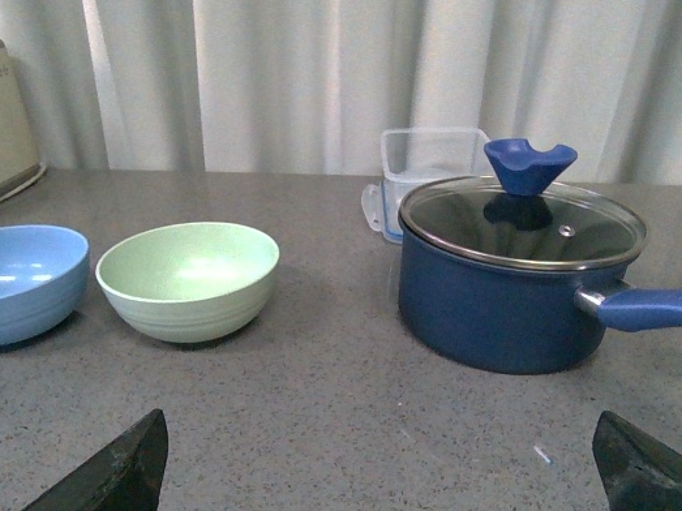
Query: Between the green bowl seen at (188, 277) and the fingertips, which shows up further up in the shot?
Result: The green bowl seen at (188, 277) is further up in the shot.
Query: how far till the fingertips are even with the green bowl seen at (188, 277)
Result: Roughly 32.6 centimetres.
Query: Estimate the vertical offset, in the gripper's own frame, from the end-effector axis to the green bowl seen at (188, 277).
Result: For the arm to point straight at the green bowl seen at (188, 277), its up/down shift in the tool frame is 13.3 centimetres down.
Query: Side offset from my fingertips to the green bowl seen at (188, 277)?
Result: 13.0 centimetres left to line up with the green bowl seen at (188, 277).
